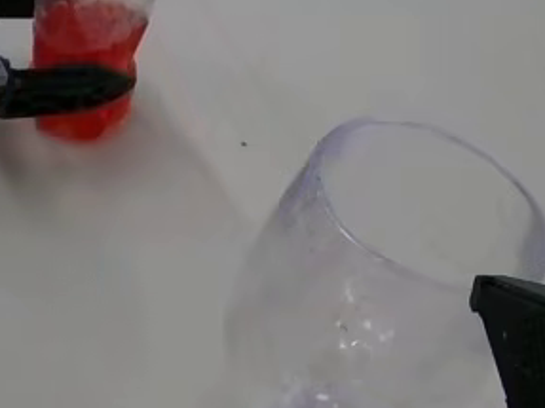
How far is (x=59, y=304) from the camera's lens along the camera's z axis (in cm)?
32.6

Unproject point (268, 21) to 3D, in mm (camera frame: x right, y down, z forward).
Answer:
(-4, -130, 546)

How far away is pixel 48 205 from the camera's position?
364 millimetres

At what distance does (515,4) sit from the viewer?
26.64 inches

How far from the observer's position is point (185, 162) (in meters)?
0.417

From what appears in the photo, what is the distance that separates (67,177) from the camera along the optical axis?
381mm

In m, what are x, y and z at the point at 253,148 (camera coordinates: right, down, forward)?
(-0.012, -0.032, 0.443)

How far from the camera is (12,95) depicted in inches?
12.71

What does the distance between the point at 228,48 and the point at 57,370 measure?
0.278 meters

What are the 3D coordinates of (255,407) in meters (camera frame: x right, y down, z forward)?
(-0.005, 0.055, 0.203)

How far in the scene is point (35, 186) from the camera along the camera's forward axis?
0.370 metres

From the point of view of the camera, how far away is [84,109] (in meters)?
0.360

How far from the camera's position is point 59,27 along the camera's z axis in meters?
0.357

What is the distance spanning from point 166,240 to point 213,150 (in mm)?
78
